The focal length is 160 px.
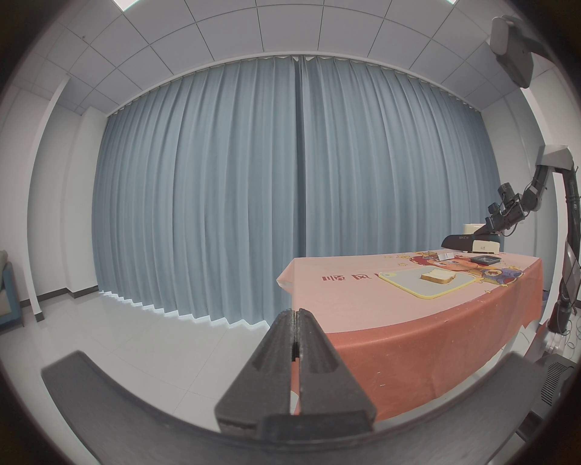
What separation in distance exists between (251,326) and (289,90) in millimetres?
2282

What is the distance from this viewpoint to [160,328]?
1.058 metres

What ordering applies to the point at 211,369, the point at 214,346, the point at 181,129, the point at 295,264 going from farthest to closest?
the point at 181,129 > the point at 214,346 > the point at 211,369 > the point at 295,264

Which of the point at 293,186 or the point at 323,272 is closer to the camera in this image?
the point at 323,272

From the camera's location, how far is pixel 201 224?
1.277 m

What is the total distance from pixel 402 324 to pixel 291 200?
1102mm

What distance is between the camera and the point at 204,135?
1242 mm

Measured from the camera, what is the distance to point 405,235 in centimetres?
125.9

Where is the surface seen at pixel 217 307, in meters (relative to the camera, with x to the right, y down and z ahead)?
(-0.708, 0.734, 1.351)

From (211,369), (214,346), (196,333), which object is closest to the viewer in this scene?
(211,369)

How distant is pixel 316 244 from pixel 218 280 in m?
0.949

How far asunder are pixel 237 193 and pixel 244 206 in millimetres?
147

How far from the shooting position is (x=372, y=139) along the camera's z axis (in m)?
1.197

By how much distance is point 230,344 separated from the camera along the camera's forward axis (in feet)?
3.462

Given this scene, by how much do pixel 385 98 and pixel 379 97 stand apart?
0.313 ft

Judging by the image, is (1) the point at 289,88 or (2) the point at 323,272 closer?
(2) the point at 323,272

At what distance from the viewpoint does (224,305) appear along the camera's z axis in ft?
4.412

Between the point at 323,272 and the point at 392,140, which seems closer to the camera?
the point at 323,272

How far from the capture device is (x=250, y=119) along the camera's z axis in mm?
1201

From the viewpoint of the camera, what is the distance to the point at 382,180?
1.229 metres

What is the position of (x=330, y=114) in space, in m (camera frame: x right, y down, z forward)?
(0.359, -1.055, 1.195)

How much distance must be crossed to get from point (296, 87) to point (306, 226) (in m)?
1.388

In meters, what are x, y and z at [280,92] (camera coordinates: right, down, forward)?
(-0.096, -1.344, 1.202)
